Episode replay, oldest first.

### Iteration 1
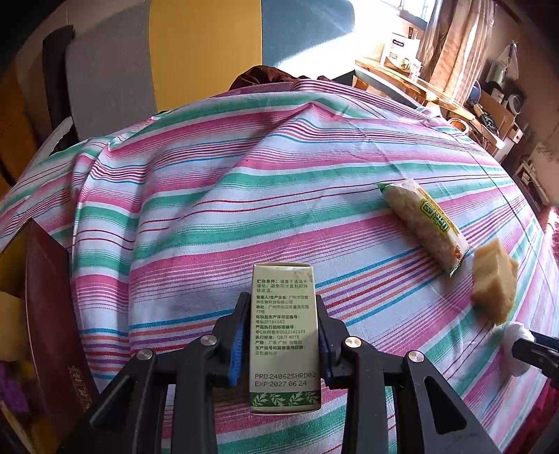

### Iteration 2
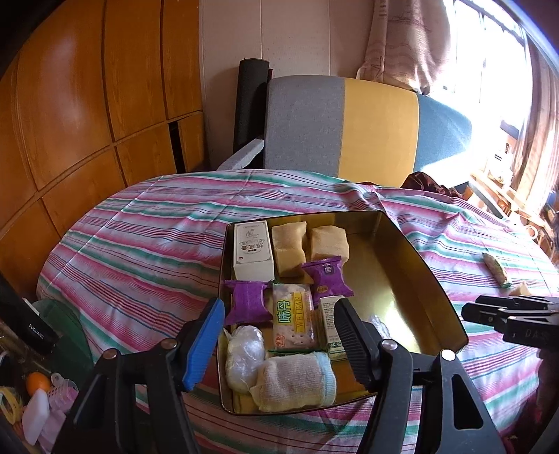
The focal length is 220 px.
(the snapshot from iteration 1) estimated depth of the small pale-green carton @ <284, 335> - 8.6 cm
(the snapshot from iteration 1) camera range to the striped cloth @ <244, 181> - 16.7 cm
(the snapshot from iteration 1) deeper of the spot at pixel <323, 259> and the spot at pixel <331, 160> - the spot at pixel <331, 160>
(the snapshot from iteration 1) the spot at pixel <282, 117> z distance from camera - 21.8 cm
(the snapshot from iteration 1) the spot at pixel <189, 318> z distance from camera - 11.3 cm
